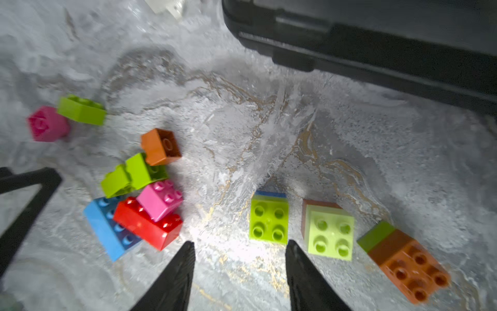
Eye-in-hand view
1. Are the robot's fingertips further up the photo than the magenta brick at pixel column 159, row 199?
No.
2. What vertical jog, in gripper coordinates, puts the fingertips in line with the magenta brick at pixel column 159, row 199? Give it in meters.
The TCP, moving up or down in gripper coordinates to center on the magenta brick at pixel column 159, row 199, needs to go 0.027 m down.
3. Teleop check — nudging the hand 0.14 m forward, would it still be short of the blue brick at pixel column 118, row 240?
No.
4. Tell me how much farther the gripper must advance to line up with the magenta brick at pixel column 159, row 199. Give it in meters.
Around 0.070 m to go.
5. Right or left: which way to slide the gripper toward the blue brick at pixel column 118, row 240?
The blue brick at pixel column 118, row 240? left.
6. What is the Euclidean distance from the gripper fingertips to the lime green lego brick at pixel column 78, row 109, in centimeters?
Around 22.4 cm to the lime green lego brick at pixel column 78, row 109.
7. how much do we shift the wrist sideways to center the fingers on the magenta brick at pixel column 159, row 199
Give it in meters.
My estimate is 0.081 m left.
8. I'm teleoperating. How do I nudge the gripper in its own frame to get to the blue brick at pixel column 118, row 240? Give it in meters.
Measured from the fingertips in gripper coordinates, the blue brick at pixel column 118, row 240 lies 0.127 m left, 0.068 m down and 0.059 m forward.
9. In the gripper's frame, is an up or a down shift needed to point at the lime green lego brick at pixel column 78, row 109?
To aim directly at the lime green lego brick at pixel column 78, row 109, the end effector must shift, in its own frame, up.
